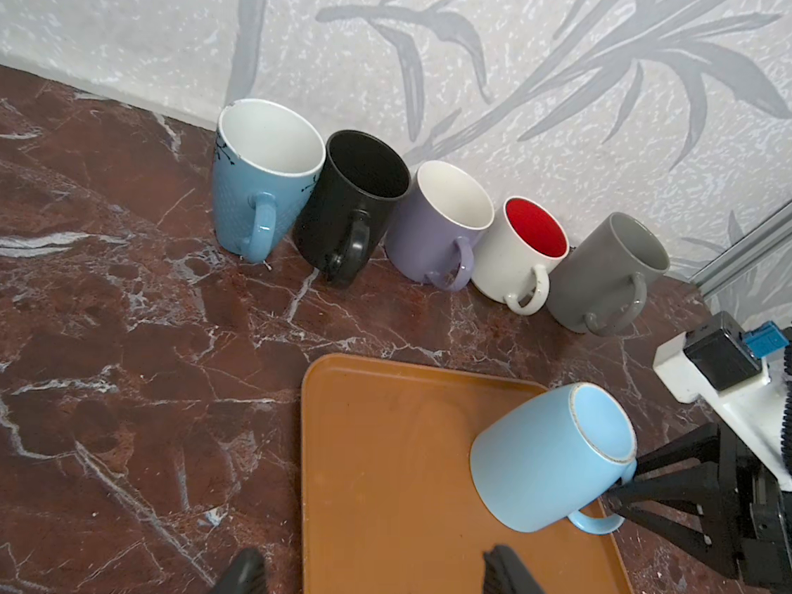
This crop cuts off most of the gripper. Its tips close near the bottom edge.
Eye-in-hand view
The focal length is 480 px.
Input: How far must I push the gripper forward so the fingertips line up with the black mug at pixel (333, 208)?
Output: 0.328 m
Input: How far must I push the gripper forward so the fingertips line up with the orange tray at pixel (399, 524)?
Output: 0.174 m
Input: How far must I push the gripper forward so the fingertips line up with the plain light-blue cup at pixel (553, 454)?
Output: 0.189 m
Input: How far must I push the gripper forward so the fingertips line up with the blue mug at pixel (267, 146)?
Output: 0.352 m
Input: From the wrist cam's point of view, where is the blue mug at pixel (267, 146) relative to the gripper's aim, horizontally and vertically?
Output: 0.085 m to the left, 0.020 m up
Input: For the black mug at pixel (333, 208), what's the left/right correction for the gripper?
Output: 0.031 m to the left
Input: L/R offset to the orange tray from the tips?
Output: 0.020 m to the right
Input: Where's the plain light-blue cup at pixel (553, 454) relative to the claw, left or right?
Output: right
